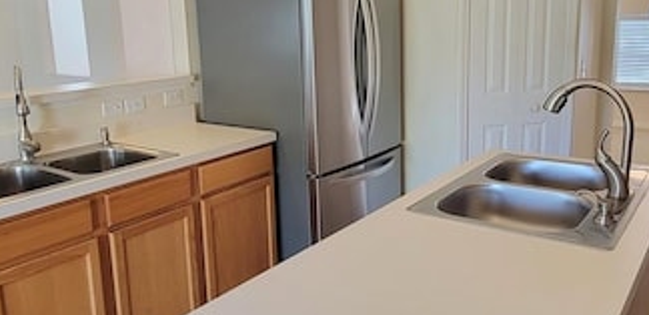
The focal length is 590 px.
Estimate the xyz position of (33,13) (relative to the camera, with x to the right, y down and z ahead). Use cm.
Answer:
(-302, -149, 580)

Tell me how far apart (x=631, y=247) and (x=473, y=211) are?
50 centimetres

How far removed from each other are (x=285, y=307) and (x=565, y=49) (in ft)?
9.85

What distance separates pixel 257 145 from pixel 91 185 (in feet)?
3.05

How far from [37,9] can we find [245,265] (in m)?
4.45

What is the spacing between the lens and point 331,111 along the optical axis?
2912 millimetres

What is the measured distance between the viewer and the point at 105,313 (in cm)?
211

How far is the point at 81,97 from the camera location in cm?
255

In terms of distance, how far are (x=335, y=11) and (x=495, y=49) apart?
1148 mm

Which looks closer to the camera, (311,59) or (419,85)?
(311,59)

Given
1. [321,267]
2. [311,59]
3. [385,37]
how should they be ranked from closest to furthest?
[321,267] < [311,59] < [385,37]

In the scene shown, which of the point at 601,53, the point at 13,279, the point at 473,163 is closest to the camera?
the point at 13,279

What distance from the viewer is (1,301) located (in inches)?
69.6

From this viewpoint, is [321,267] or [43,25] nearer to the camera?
[321,267]

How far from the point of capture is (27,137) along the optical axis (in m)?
2.23

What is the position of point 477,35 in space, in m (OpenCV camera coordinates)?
(0.87, -0.71, 3.47)

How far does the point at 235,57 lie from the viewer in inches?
116

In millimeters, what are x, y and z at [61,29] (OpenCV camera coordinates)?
(-2923, -1419, 6233)

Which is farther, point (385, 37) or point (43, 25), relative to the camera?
point (43, 25)

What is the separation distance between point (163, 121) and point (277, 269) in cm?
193

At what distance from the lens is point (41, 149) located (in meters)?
2.38

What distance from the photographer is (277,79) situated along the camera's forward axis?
2.84 m

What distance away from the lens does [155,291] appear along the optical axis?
7.56 ft
